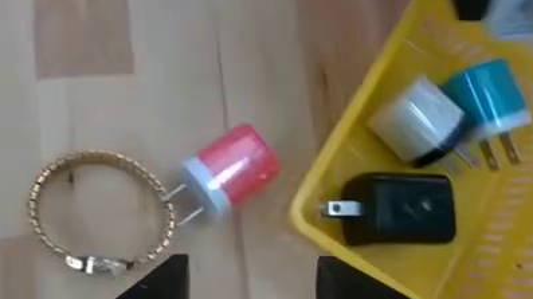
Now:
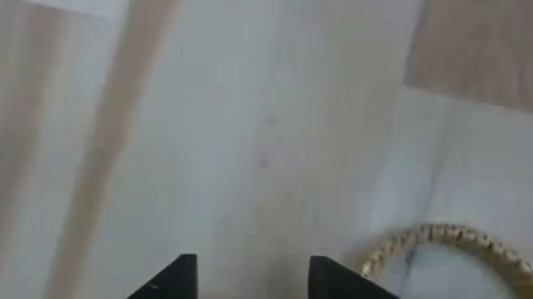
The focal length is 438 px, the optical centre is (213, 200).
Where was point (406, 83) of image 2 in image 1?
[37, 77]
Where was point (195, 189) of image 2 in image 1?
out of view
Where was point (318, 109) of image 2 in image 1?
out of view
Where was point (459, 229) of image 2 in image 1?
[94, 152]
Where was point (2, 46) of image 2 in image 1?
out of view
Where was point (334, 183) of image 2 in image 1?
[12, 150]
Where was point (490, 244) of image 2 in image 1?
[113, 155]
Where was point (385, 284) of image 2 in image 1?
[62, 199]
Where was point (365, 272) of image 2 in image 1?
[47, 196]
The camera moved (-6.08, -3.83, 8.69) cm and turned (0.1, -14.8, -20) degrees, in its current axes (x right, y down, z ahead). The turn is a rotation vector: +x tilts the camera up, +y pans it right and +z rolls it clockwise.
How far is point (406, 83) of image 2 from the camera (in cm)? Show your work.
In image 1: (37, 77)
Lens distortion: small
Corrected for the turn = (37, 77) rotated by (-0.1, 14.8, 20) degrees = (205, 53)
Shift in x = 205 - 406 = -201 px
Pixels from centre = 205 - 213 = -8 px
Depth = (focal length * move right - pixels from centre * move ahead) / shift = (438 * (-6.08) - (-8) * 8.69) / (-201) = (-2663.04 - (-69.52)) / (-201) = -2593.52 / (-201) = 12.9 cm
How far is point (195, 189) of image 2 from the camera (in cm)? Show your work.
In image 1: out of view, so can't triangulate
Depth by eye ≈ 12.9 cm
